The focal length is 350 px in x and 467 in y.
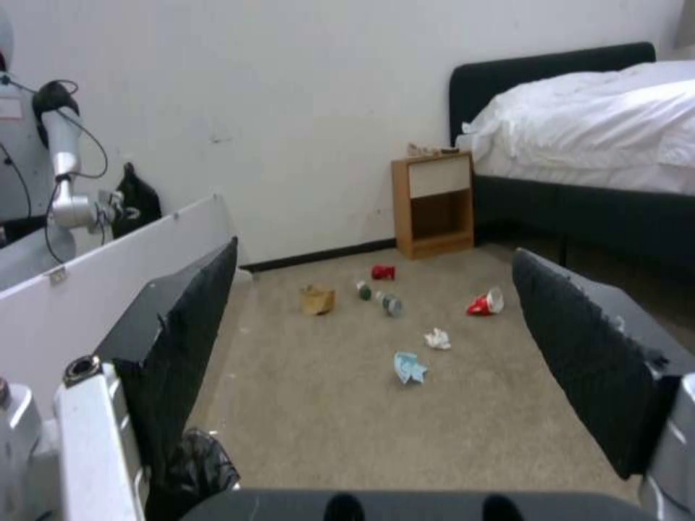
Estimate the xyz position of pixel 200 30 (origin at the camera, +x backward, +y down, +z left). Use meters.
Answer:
(-1.998, -0.979, 0.840)

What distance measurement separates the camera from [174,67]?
201.2 cm

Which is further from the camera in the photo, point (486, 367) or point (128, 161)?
point (128, 161)

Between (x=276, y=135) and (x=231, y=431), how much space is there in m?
1.507

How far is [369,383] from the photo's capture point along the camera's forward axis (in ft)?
3.469

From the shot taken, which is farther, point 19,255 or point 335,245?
point 335,245

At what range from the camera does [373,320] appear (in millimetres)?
1426

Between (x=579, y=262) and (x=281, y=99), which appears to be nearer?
(x=579, y=262)

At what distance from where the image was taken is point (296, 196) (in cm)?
221.3

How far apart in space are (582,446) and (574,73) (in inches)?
85.28

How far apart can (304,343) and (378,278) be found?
617 millimetres

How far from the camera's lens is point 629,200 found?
112.4cm

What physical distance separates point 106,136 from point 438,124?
200.2cm

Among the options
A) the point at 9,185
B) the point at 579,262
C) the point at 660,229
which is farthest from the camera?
the point at 579,262

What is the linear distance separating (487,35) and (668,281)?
1.494 metres

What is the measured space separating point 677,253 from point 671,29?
2.159 m

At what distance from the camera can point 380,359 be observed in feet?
3.809

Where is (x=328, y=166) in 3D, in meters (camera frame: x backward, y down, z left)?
(-2.212, -0.432, 0.118)

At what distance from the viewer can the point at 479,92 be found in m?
2.221

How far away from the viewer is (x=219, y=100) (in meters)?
2.070

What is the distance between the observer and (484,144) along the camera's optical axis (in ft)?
6.167

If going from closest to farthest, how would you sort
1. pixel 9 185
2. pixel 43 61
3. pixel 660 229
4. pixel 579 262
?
pixel 660 229
pixel 9 185
pixel 579 262
pixel 43 61

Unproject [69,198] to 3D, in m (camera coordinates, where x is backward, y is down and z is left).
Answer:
(-1.178, -0.151, 0.938)
